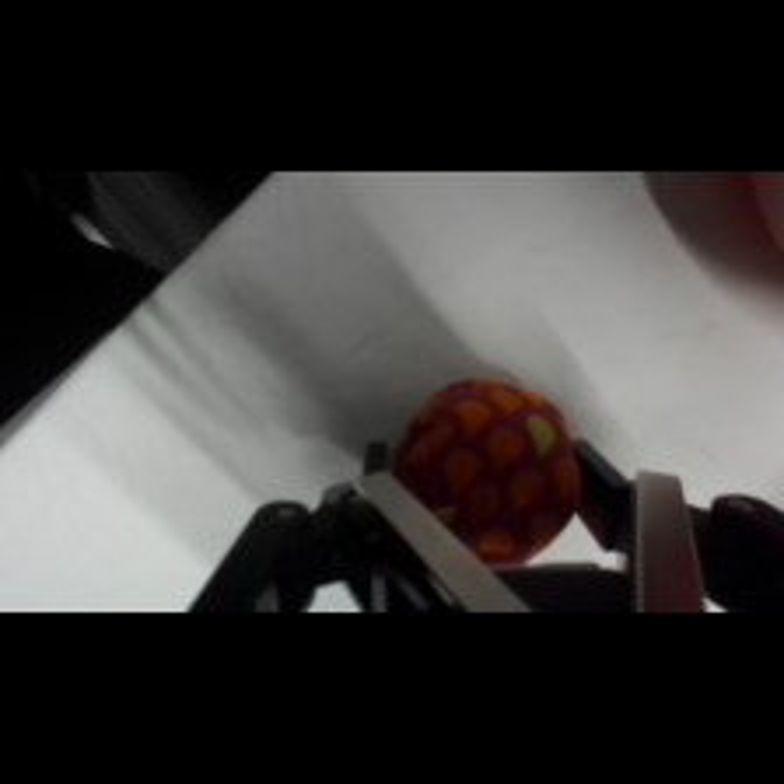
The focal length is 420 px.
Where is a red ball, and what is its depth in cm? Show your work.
Pixel: (495, 463)
Edge pixels: (431, 401), (563, 526)
Size in the image = sqrt((563 - 431)^2 + (526 - 401)^2) = 182 px
Real size ≈ 5.5 cm
Depth = focal length * real size / size in the image = 420 * 5.5 / 182 = 12.7 cm
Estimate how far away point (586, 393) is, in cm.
16.9
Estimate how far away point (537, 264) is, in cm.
15.5
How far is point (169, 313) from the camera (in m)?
0.158
